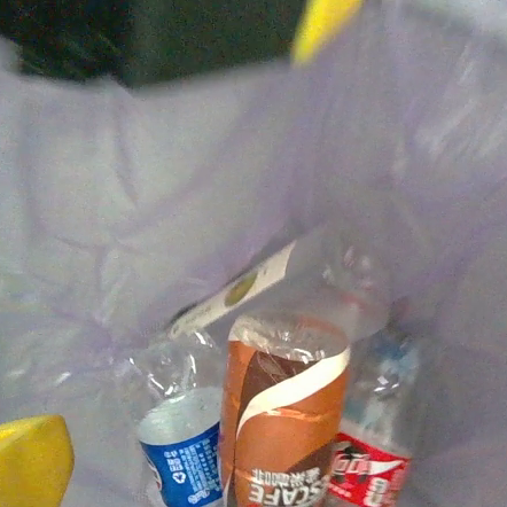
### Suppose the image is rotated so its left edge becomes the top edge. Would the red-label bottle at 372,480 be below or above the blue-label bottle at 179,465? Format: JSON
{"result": "below"}

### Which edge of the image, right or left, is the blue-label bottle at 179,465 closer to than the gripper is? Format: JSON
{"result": "left"}

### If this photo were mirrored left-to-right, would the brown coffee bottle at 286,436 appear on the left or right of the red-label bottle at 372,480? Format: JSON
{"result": "right"}

